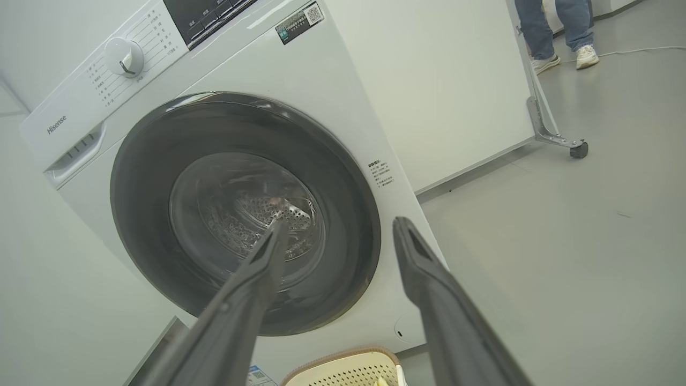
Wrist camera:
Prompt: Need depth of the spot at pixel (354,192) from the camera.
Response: 424 mm

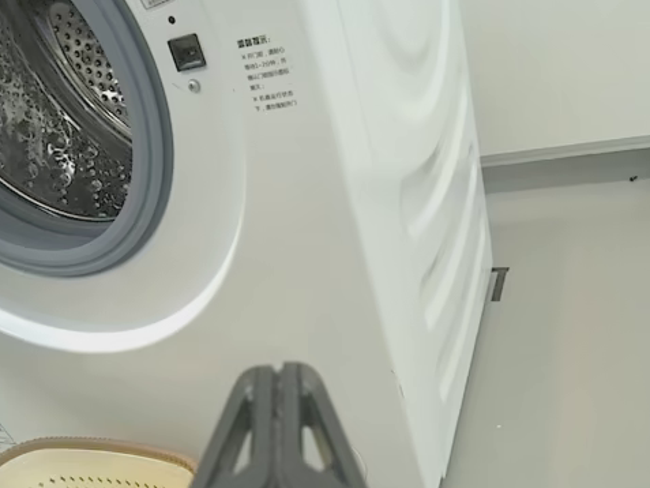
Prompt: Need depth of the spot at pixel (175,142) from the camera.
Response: 528 mm

